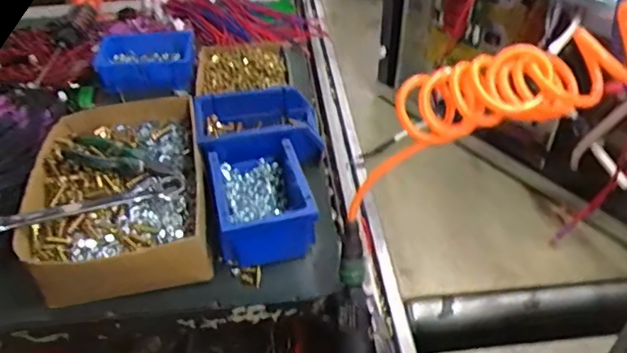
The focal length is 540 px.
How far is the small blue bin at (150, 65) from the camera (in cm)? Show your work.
Endpoints: (92, 65), (196, 58)
True size ≈ 16.3 cm
Size in the image = √((196 - 92)² + (65 - 58)²) = 104 px
Depth = focal length × true size / size in the image = 540 × 16.3 / 104 = 84.6 cm
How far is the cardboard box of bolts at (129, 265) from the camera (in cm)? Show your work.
Endpoints: (111, 104), (109, 298)
True size ≈ 22.5 cm
Size in the image = √((111 - 109)² + (298 - 104)²) = 194 px
Depth = focal length × true size / size in the image = 540 × 22.5 / 194 = 62.6 cm
